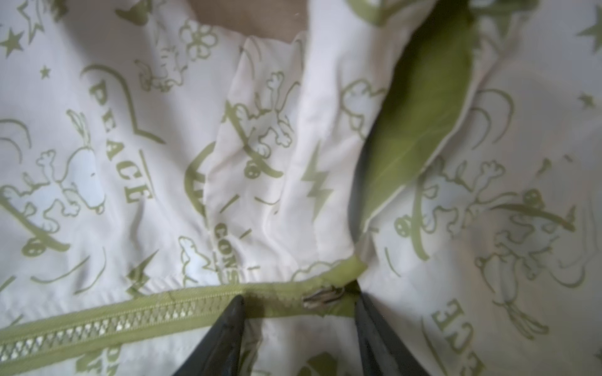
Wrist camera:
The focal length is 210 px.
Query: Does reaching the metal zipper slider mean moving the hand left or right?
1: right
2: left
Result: 1
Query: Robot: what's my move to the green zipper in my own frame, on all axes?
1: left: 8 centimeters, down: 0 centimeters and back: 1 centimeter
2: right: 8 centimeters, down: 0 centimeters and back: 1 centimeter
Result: 1
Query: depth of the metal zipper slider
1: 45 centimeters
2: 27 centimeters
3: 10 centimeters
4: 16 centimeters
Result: 3
